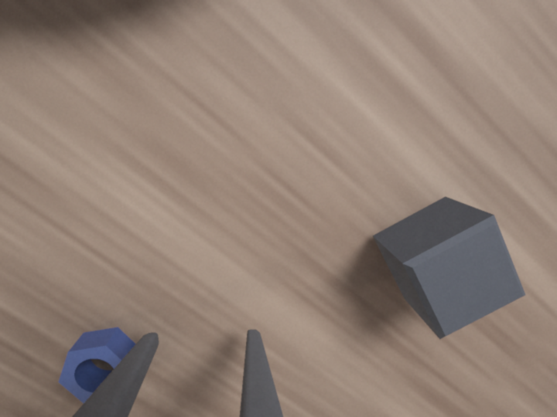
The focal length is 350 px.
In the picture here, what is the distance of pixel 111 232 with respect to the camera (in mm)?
107

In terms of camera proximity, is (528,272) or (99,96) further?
(528,272)

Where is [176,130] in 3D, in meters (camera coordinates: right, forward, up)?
(-0.029, 0.101, 0.023)

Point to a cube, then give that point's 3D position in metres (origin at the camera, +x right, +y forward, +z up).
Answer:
(450,264), at (0.044, 0.089, -0.014)

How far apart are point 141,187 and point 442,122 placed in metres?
0.09

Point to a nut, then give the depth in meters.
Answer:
(87, 371), 0.113 meters

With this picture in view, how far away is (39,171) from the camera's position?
0.10 m

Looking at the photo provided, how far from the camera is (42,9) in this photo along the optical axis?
0.09 meters

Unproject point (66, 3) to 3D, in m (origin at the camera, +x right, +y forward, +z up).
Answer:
(-0.056, 0.092, 0.054)

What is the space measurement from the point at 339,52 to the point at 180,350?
107 millimetres

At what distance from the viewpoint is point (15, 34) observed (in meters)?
0.09

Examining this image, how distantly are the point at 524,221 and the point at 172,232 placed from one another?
0.376ft

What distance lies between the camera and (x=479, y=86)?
4.13 inches

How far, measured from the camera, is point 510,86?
0.11m

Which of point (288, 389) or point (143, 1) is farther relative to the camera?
point (288, 389)

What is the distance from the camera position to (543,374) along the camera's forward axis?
0.434 feet

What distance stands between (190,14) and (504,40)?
3.54 inches

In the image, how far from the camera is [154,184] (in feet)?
0.34
